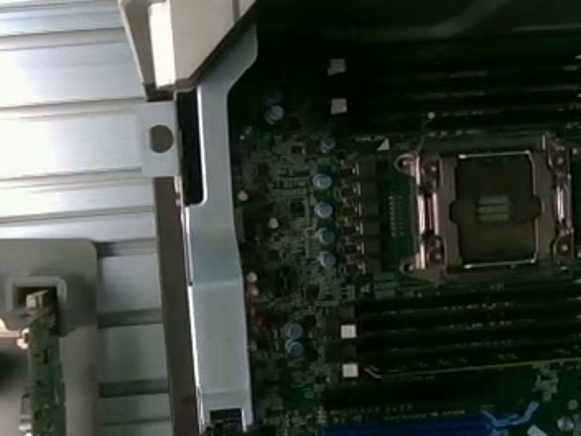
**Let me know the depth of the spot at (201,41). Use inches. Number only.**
7.9

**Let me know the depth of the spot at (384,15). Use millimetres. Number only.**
329

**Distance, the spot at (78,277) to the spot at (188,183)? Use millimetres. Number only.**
164

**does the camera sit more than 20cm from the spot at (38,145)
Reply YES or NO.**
YES.

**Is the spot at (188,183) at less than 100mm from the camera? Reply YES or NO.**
NO.

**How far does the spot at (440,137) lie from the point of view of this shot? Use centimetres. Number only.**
36.1

